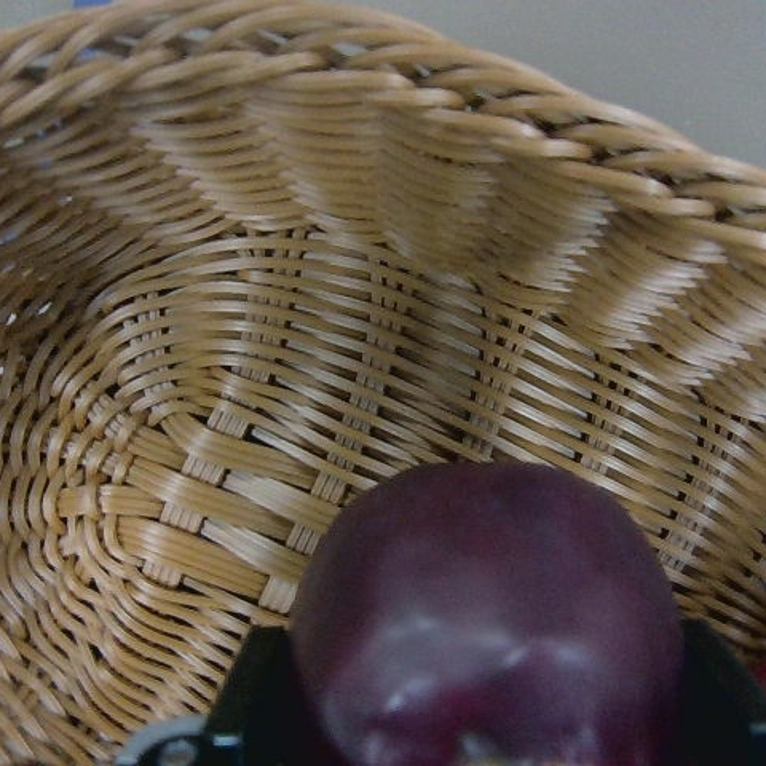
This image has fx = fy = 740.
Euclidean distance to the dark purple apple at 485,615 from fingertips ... 34 millimetres
